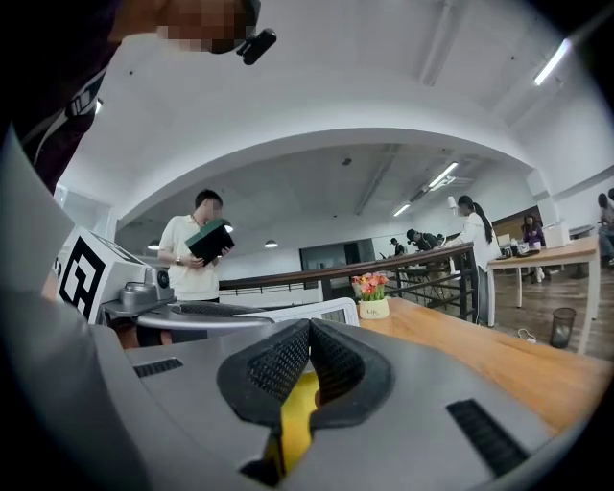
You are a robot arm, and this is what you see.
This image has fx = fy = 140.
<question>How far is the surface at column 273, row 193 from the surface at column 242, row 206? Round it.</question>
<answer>About 129 cm</answer>
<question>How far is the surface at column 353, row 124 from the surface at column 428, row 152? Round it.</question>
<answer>About 335 cm</answer>
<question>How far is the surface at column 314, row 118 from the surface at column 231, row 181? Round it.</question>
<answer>About 305 cm</answer>
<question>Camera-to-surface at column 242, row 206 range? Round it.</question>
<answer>About 459 cm</answer>
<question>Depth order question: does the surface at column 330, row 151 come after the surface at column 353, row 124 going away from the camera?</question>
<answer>Yes</answer>
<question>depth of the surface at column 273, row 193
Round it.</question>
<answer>About 421 cm</answer>
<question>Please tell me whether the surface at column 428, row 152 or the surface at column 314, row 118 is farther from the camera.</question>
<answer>The surface at column 428, row 152</answer>
